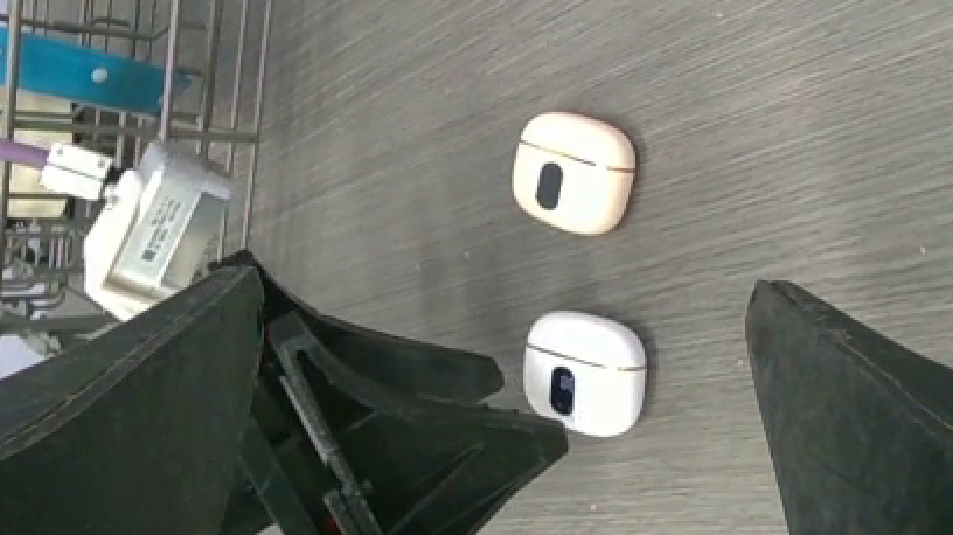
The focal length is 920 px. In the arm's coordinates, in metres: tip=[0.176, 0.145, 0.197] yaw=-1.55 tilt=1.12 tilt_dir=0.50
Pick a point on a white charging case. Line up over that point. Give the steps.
White charging case: pixel (585, 360)
Going straight down, the gripper lands at: (923, 277)
Gap right in the picture ≈ -0.117 m
Gap up in the picture ≈ -0.035 m
Picture right, in the arm's axes = (cos(yaw), sin(yaw)) = (cos(-1.55), sin(-1.55)) = (0.021, -1.000)
Picture up, in the arm's axes = (-sin(yaw), cos(yaw)) = (1.000, 0.021)
Move = gap right * picture right + gap up * picture up = -0.117 * (0.021, -1.000) + (-0.035) * (1.000, 0.021) = (-0.037, 0.116) m
Target = tip + move = (0.176, 0.145) + (-0.037, 0.116) = (0.139, 0.261) m
Distance to move = sqrt((-0.037)^2 + 0.116^2) = 0.122 m
Lined up already (within 0.02 m)? 0.122 >= 0.02, so no
